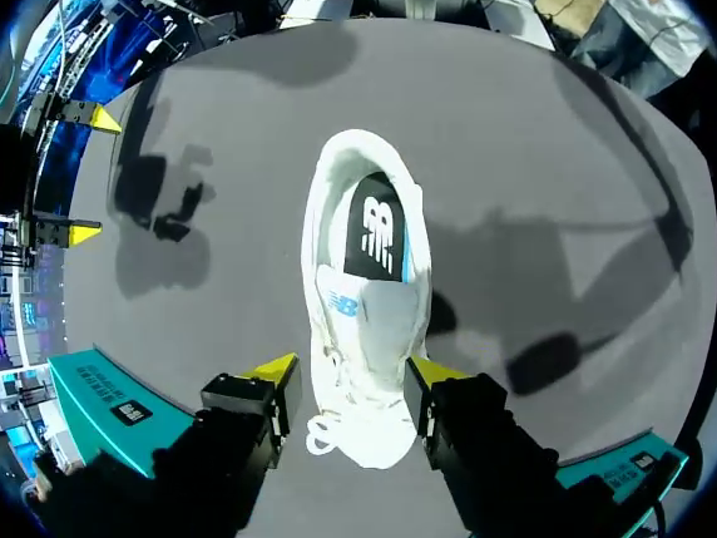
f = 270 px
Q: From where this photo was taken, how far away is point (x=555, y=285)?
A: 22.5 centimetres
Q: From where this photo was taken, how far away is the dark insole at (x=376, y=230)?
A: 20.8 centimetres
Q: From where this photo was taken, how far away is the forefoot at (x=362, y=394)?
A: 17.6 centimetres
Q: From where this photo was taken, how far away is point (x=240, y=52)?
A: 29.1 centimetres
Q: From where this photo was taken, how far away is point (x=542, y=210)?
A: 22.8 centimetres
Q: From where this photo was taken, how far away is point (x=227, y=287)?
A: 28.0 centimetres
